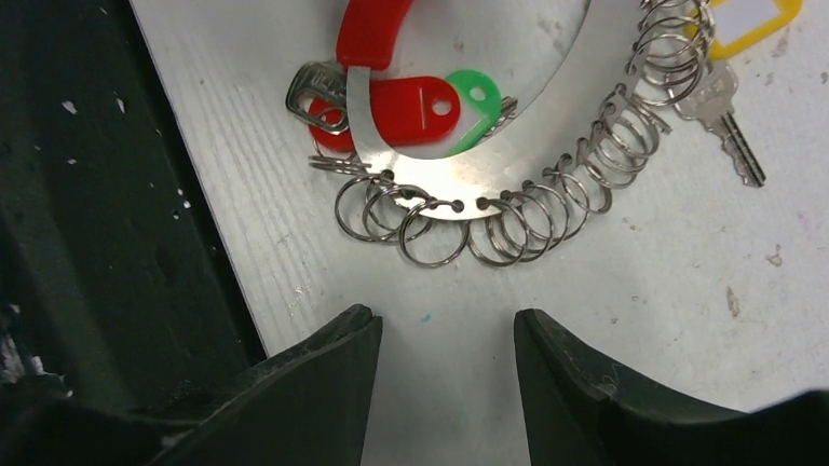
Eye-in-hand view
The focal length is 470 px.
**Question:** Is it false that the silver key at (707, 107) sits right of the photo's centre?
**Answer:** no

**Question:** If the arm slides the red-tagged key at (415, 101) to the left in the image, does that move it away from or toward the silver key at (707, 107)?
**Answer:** away from

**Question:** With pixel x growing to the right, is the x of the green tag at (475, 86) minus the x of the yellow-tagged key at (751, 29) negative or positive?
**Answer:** negative

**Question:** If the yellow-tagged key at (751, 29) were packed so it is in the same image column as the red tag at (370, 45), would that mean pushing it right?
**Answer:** no

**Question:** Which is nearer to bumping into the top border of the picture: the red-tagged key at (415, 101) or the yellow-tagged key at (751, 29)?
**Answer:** the yellow-tagged key

